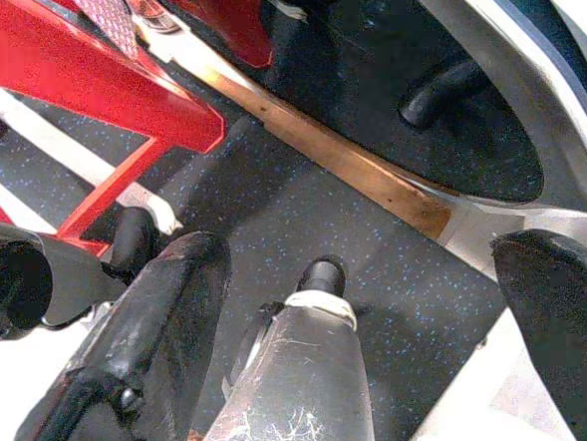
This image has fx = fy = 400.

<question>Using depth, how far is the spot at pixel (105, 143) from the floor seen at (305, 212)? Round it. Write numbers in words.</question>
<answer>Sixteen inches</answer>
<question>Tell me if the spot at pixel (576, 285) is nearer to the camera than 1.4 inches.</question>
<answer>No</answer>
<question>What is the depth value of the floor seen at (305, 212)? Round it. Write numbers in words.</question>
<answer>Twenty-six inches</answer>
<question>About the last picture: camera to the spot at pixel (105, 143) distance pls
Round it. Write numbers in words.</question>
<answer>Thirty inches</answer>
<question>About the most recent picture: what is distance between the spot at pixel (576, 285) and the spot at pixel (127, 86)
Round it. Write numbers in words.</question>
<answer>Nineteen inches</answer>
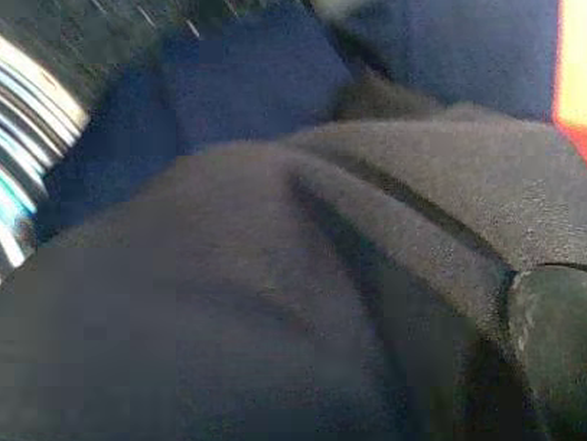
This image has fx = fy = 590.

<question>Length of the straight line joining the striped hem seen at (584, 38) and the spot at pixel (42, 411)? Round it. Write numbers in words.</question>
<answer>Six inches</answer>
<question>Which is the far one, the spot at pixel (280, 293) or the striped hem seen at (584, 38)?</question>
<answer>The striped hem seen at (584, 38)</answer>
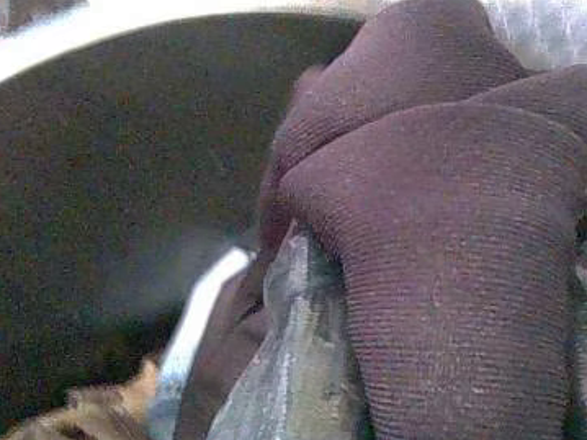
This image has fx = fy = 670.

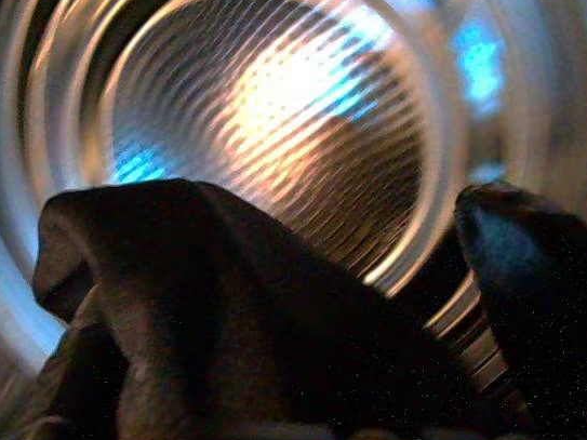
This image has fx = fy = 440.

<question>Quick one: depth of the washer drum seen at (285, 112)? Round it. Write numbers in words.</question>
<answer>Fifteen inches</answer>
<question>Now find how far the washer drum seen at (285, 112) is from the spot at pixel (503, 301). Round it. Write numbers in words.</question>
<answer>Thirteen inches</answer>
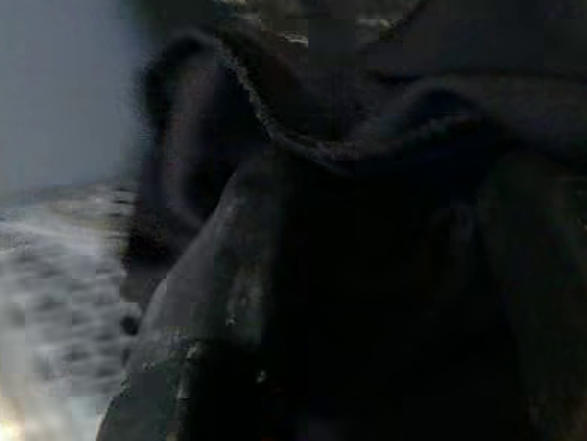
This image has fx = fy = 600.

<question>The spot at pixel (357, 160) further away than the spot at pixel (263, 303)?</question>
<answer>Yes</answer>
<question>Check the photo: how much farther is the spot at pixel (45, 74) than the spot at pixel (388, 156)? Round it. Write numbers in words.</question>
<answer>Three inches</answer>
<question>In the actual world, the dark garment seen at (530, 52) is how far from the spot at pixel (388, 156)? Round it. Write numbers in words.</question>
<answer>One inch</answer>
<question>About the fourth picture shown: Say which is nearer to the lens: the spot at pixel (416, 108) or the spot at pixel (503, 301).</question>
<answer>The spot at pixel (503, 301)</answer>
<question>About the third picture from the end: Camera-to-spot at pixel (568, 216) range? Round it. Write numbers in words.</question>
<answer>Three inches</answer>
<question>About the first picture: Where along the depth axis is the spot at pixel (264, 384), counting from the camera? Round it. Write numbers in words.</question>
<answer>Seven inches</answer>
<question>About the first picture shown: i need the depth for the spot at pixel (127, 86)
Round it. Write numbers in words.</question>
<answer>Eighteen inches</answer>
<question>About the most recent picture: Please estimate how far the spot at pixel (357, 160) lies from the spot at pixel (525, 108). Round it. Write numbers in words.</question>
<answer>One inch</answer>
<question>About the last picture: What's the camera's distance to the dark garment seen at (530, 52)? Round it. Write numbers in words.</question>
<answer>Three inches</answer>
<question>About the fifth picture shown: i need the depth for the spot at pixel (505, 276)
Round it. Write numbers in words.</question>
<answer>Three inches</answer>
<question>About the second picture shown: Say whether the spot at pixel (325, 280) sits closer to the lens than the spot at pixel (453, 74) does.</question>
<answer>Yes</answer>
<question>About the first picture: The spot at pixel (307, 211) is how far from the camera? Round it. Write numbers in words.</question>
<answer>Twenty-six inches</answer>
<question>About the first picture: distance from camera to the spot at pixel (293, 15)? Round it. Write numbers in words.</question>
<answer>Twenty-four inches</answer>
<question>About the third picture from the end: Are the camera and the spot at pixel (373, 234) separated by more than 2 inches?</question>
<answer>Yes</answer>
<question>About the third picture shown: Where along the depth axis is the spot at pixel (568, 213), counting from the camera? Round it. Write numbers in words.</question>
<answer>Three inches</answer>
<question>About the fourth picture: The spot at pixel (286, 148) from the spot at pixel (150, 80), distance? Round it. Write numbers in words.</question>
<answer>Six inches</answer>
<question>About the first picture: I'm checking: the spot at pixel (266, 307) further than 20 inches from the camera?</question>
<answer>No</answer>
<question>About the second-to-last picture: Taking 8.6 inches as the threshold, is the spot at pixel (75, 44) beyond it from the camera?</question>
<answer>Yes</answer>
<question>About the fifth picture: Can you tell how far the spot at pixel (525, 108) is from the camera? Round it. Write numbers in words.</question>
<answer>Three inches</answer>
